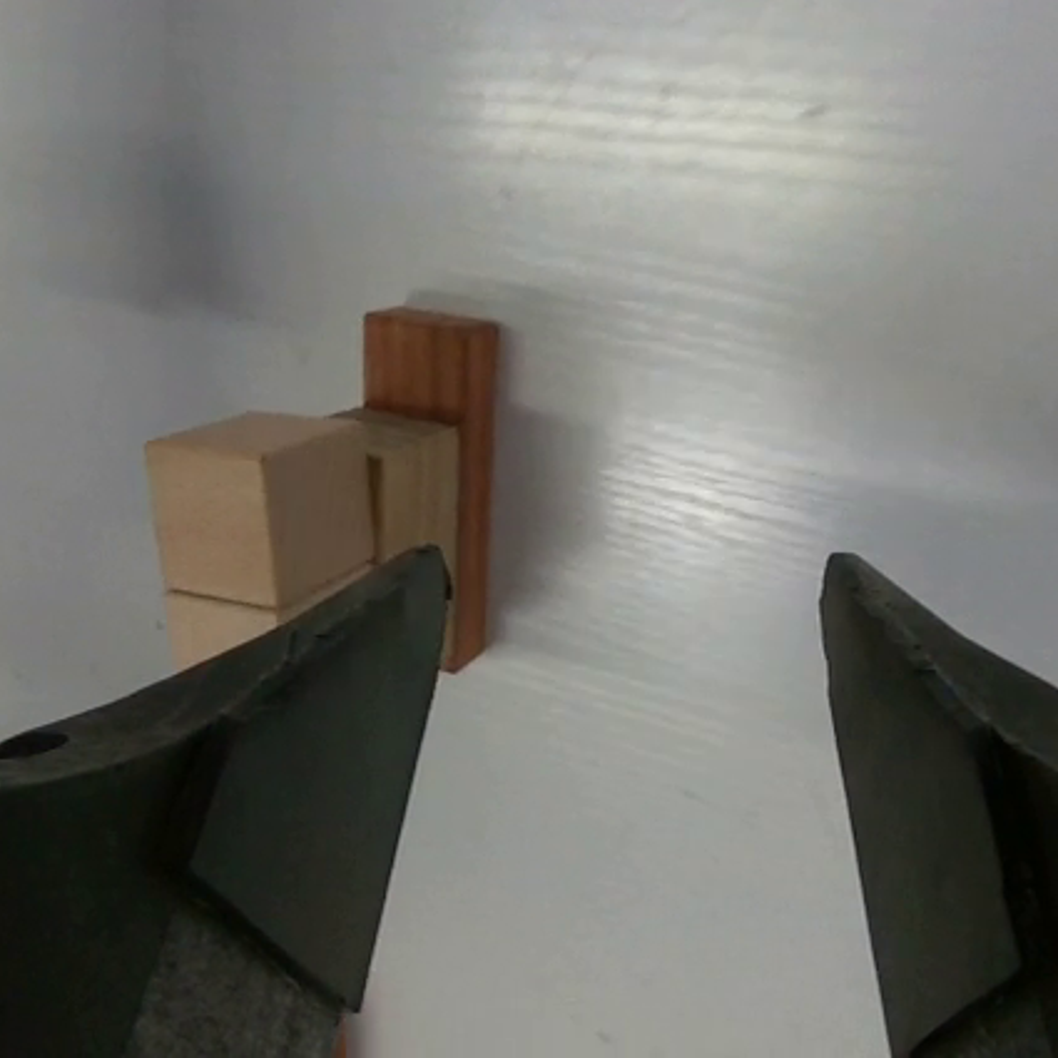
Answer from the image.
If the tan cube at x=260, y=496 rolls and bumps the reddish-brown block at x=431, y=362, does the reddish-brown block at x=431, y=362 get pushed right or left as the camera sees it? right
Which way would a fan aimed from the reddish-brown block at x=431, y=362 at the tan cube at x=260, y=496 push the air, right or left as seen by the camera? left
